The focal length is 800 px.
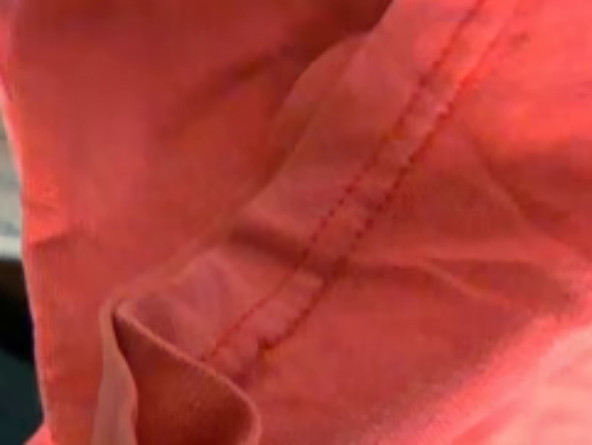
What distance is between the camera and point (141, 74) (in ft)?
0.56

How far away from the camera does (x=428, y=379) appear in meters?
0.19

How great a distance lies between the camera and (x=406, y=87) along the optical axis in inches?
7.16

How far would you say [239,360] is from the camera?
174 millimetres

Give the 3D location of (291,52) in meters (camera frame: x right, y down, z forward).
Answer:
(-0.002, -0.037, 0.180)

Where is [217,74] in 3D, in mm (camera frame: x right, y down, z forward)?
(-18, -32, 176)

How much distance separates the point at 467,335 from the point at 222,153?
0.07m

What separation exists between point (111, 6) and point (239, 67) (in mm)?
31

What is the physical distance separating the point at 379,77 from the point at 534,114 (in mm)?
40

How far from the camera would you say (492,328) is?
19.6 centimetres

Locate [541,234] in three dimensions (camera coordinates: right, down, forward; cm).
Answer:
(5.5, 0.3, 19.7)

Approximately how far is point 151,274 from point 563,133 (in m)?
0.10

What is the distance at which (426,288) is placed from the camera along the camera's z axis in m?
0.19

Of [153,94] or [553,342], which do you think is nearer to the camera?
[153,94]

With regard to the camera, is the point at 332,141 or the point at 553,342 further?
the point at 553,342

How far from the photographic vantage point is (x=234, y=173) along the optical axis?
0.18 metres

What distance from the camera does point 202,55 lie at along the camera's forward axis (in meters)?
0.17

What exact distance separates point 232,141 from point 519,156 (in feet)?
0.22

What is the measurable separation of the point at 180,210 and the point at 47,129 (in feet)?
0.11

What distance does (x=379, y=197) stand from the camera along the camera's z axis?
18.4 cm
